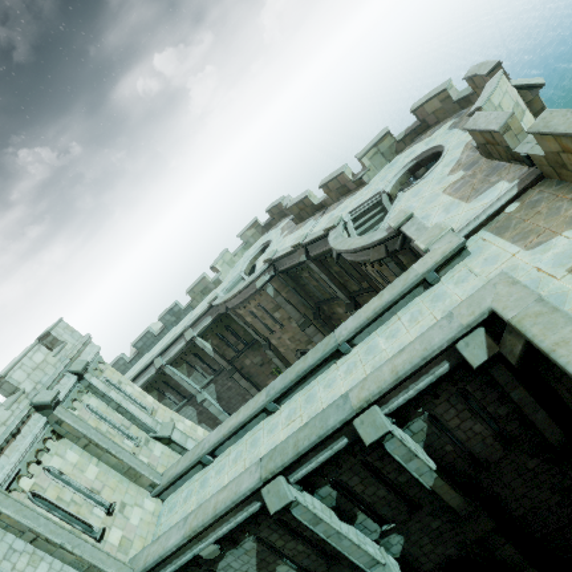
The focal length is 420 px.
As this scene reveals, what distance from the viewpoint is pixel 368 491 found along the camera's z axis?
11.7m

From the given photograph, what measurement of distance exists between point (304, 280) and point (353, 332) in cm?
1517

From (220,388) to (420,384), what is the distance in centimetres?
2674

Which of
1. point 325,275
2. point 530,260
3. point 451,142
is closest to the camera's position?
point 530,260

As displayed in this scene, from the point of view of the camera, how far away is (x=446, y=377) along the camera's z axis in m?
10.4

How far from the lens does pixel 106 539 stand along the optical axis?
12.9m

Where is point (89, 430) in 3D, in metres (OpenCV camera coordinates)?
(-6.88, 5.10, 14.61)

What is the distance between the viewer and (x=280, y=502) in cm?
1074

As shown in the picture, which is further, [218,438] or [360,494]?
[218,438]

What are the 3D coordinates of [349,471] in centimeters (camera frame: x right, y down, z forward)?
(174, 511, 1144)

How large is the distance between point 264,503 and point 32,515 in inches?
248

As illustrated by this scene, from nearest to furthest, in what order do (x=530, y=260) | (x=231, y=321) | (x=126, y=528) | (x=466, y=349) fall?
1. (x=466, y=349)
2. (x=530, y=260)
3. (x=126, y=528)
4. (x=231, y=321)

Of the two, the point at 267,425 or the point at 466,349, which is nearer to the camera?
the point at 466,349

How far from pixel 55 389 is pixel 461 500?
13.8 metres

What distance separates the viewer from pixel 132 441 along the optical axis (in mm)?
16489

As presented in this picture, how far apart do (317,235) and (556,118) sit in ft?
46.5

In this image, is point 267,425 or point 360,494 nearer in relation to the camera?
point 360,494

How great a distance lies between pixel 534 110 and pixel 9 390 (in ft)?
72.5

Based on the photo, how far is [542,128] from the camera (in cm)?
1082

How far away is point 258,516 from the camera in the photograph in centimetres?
1193

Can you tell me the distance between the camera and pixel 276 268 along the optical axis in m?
28.3

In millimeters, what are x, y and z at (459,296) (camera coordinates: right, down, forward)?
(4653, 314, 11424)

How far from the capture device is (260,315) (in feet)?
98.4
